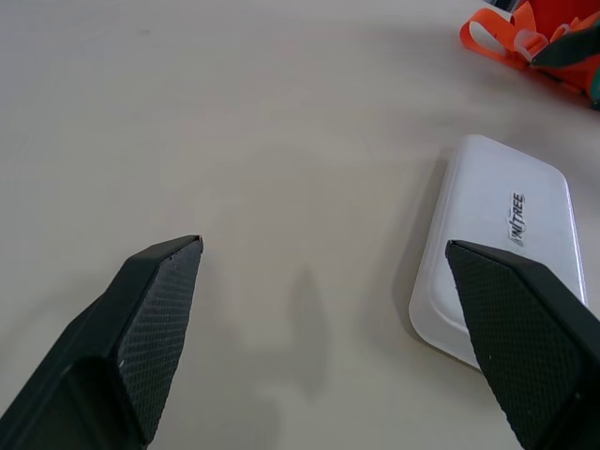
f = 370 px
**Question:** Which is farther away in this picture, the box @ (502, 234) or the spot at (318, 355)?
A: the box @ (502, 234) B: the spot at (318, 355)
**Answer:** A: the box @ (502, 234)

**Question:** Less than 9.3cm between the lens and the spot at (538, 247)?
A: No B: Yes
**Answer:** A: No

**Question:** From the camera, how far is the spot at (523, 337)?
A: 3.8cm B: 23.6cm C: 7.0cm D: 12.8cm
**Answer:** C: 7.0cm

